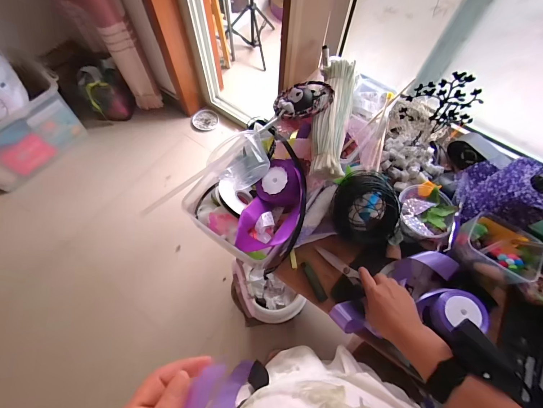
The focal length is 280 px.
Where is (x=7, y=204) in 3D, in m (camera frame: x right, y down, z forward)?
(-1.284, 0.003, 1.362)

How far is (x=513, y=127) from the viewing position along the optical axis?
0.750 meters

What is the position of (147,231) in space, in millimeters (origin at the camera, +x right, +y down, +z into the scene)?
(-502, 110, 1131)

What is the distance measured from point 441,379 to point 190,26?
4.597 feet

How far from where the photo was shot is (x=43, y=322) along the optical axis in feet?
4.737

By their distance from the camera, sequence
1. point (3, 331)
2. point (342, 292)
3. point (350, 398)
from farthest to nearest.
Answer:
point (3, 331) > point (342, 292) > point (350, 398)

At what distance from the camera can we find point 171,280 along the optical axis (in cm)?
113.0

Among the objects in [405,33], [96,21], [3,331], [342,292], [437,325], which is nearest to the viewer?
[437,325]

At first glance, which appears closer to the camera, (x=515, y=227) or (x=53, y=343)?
(x=515, y=227)

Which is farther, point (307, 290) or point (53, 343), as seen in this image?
point (53, 343)

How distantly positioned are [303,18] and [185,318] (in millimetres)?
1070

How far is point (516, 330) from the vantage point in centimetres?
52.3

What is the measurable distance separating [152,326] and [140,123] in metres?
1.096

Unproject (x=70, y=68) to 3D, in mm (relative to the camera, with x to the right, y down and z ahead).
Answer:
(-1138, -764, 1582)

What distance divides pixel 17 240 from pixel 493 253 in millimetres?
1926

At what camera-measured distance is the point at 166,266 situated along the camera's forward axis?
113.9 centimetres

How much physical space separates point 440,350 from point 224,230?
1.214 feet

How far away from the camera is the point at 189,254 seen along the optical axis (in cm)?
115.9

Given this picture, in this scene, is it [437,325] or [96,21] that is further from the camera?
[96,21]

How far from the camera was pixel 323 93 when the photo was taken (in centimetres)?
56.4

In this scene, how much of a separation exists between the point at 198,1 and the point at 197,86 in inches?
16.34

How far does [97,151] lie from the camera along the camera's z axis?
1.517m

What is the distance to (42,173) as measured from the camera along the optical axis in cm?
143.0
